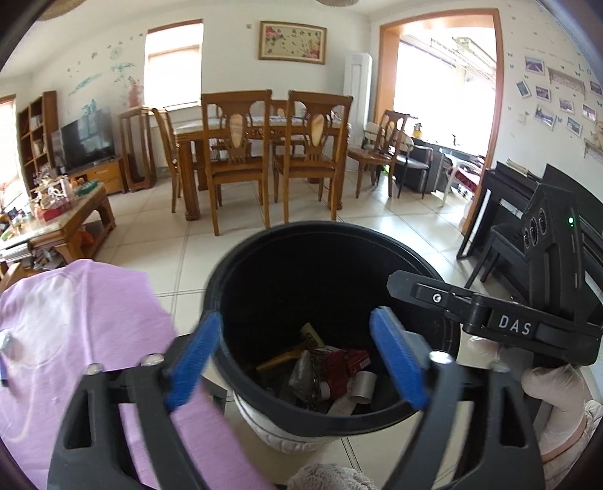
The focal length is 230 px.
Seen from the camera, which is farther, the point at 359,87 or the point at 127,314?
the point at 359,87

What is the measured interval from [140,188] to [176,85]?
5.026 ft

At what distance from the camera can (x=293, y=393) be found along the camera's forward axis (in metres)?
0.35

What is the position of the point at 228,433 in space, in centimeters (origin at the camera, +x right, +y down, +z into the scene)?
(-4.5, 12.1, 11.7)

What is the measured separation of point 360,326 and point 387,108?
3630mm

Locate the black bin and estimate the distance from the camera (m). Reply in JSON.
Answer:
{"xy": [332, 241], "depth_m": 0.342}

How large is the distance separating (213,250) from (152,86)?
2786 millimetres

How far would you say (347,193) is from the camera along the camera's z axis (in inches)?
97.37

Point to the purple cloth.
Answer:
[75,332]

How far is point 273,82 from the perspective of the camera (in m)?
2.61

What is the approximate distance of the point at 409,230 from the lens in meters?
1.93

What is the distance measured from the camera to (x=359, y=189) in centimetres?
235.6

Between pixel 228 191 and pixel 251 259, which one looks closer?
pixel 251 259

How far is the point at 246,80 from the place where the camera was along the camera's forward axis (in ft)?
8.22

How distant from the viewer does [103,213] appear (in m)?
1.54

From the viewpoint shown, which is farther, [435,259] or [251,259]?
[435,259]

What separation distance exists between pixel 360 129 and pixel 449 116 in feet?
7.27

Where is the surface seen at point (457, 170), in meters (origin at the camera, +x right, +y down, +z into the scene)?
(1.949, -0.996, 2.190)

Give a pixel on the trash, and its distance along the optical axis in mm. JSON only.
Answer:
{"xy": [325, 373], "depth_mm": 362}

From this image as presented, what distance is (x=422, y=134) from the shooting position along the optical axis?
8.140ft
